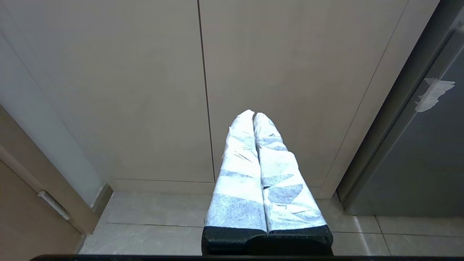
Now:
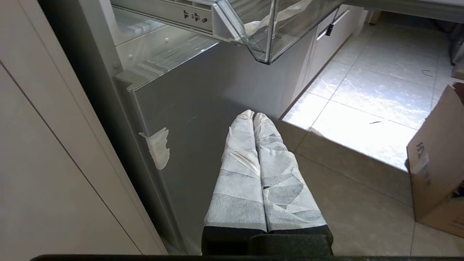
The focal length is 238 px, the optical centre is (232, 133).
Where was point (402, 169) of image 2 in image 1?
out of view
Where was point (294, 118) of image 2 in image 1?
hidden
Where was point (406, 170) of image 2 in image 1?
out of view
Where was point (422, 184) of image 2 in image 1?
out of view
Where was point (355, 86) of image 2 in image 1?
out of view
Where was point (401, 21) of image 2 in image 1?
out of view
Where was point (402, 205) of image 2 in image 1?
out of view
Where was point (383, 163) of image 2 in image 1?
out of view
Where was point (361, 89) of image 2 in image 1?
out of view
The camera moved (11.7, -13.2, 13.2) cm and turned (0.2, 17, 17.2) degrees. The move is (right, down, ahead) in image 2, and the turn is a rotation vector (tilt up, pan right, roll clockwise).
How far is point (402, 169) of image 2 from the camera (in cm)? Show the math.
Same point in image 1: out of view, so can't triangulate
Estimated depth ≈ 122.2 cm
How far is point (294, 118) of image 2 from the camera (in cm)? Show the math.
Same point in image 1: hidden, so can't triangulate
Estimated depth ≈ 149.3 cm
